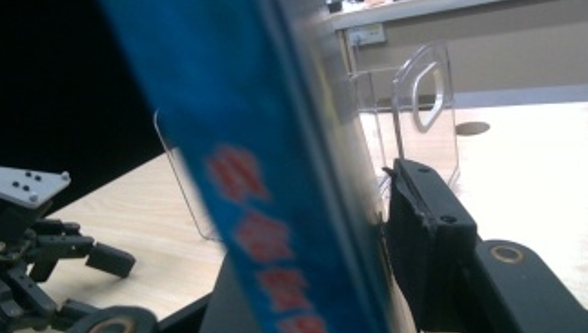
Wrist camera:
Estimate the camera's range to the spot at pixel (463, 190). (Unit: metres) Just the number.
0.381
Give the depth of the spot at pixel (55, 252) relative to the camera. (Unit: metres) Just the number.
0.359
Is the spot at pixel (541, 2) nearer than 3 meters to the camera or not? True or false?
True
